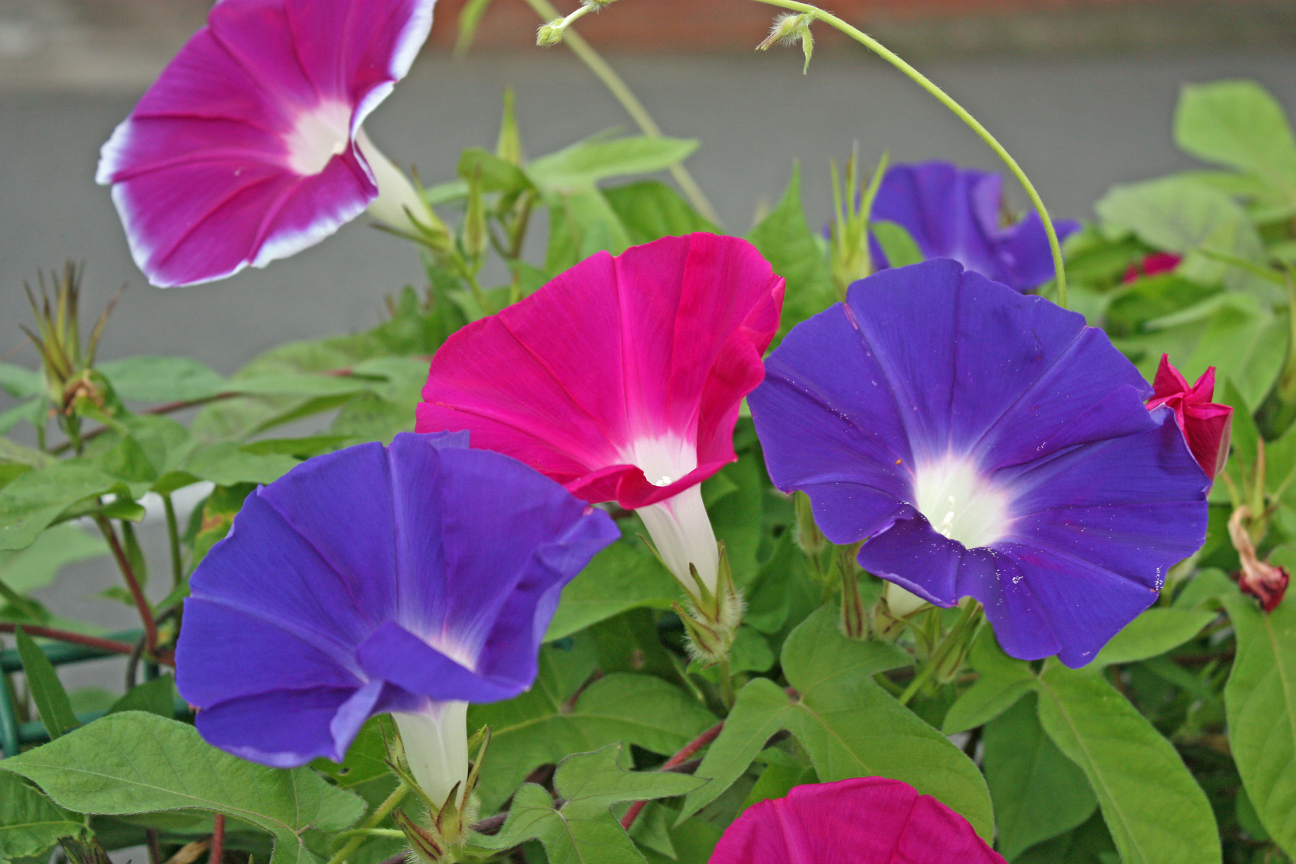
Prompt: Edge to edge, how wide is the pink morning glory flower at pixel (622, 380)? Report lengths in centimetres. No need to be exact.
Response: about 8 centimetres

